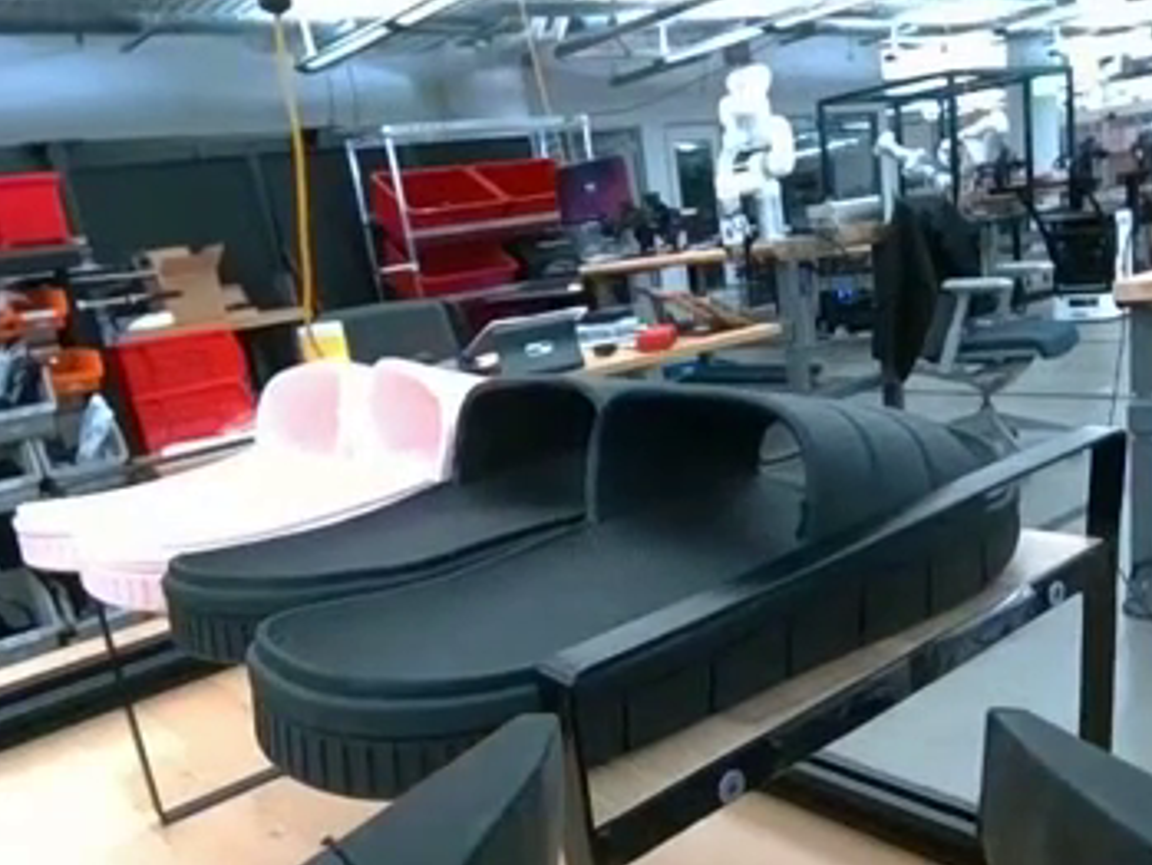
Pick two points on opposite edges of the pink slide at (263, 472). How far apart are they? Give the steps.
Actual span ≈ 17.0 cm
Edge pixels: (49, 571), (469, 377)
Apparent span = √((469 - 49)² + (571 - 377)²) = 463 px
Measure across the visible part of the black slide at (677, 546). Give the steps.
Actual span ≈ 18.3 cm
Edge pixels: (258, 735), (941, 428)
Apparent span = √((941 - 258)² + (735 - 428)²) = 749 px
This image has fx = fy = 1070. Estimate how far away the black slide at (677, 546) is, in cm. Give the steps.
Depth = focal length · actual span / apparent span = 1070 · 18.3 / 749 = 26.1 cm
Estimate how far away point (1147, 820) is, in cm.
7.8
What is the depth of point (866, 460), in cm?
26.1
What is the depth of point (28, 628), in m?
2.214
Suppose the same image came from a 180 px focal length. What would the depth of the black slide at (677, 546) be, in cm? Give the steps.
Depth = focal length · actual span / apparent span = 180 · 18.3 / 749 = 4.4 cm
